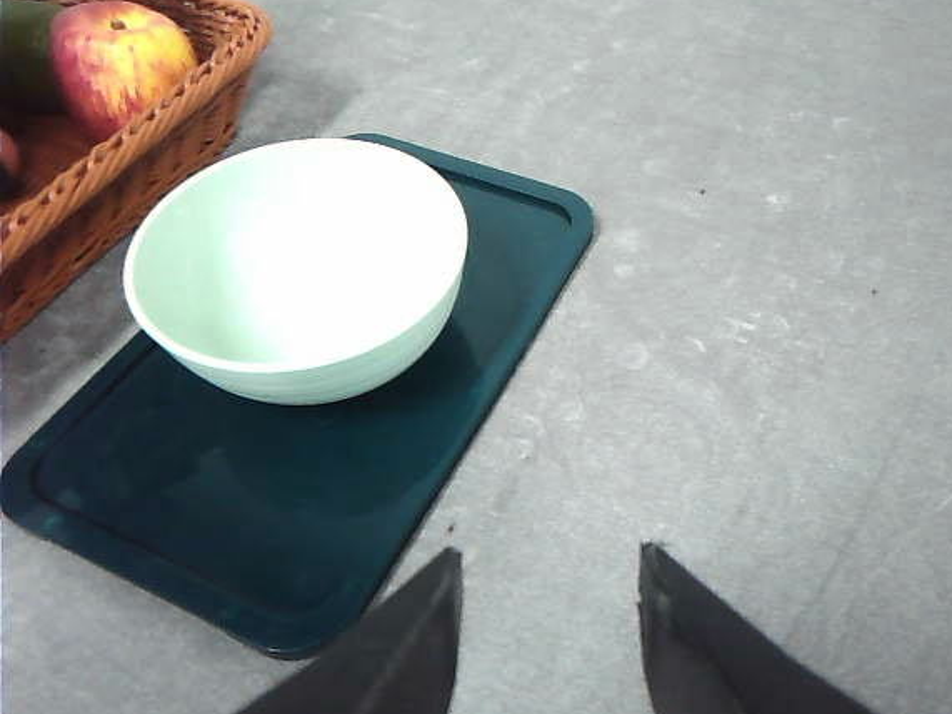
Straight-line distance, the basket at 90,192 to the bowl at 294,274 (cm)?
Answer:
8.8
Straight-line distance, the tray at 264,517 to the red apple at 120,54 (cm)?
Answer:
24.2
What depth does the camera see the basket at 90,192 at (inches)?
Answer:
12.7
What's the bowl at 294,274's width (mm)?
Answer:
126
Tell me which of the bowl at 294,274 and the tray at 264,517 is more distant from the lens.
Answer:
bowl
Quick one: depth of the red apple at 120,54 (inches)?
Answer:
14.4
